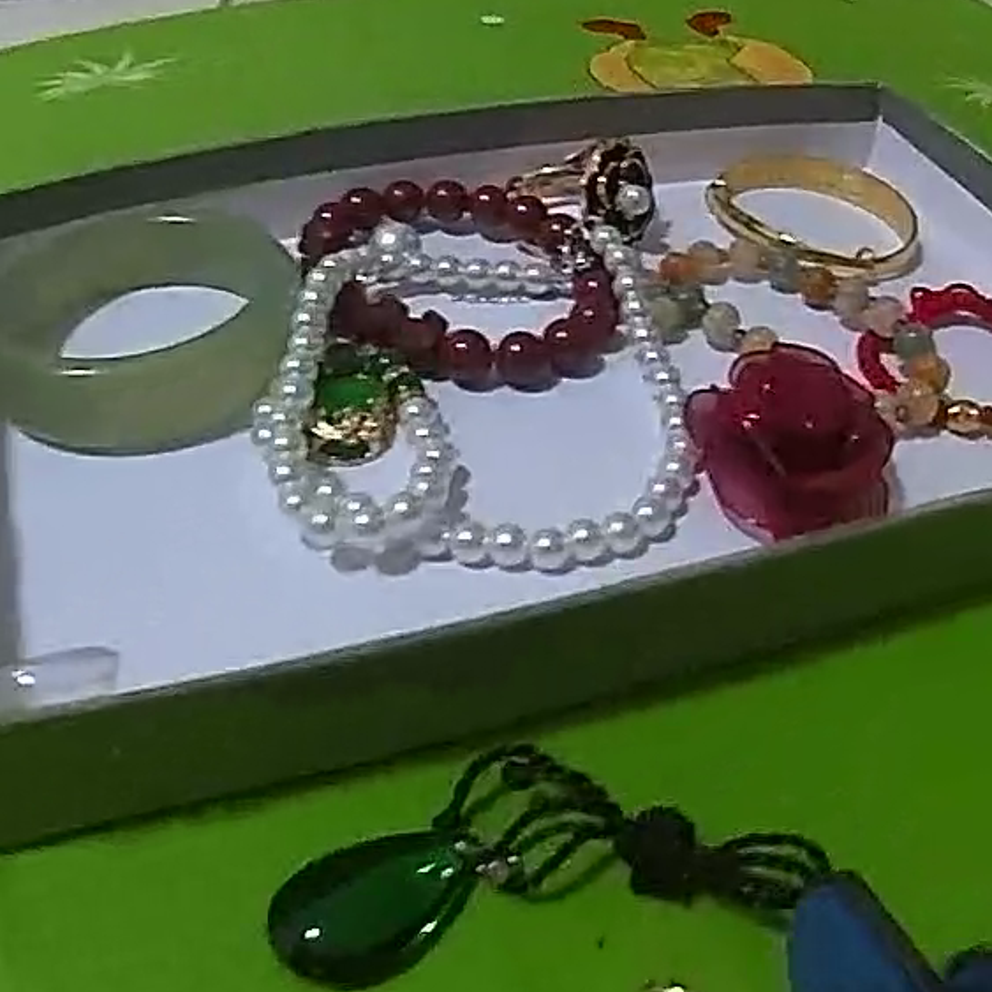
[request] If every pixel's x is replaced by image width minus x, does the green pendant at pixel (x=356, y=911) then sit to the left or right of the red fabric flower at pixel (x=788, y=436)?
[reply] right
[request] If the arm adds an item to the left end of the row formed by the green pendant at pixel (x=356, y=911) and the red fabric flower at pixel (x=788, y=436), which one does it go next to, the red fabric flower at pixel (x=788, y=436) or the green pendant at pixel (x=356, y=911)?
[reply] the green pendant
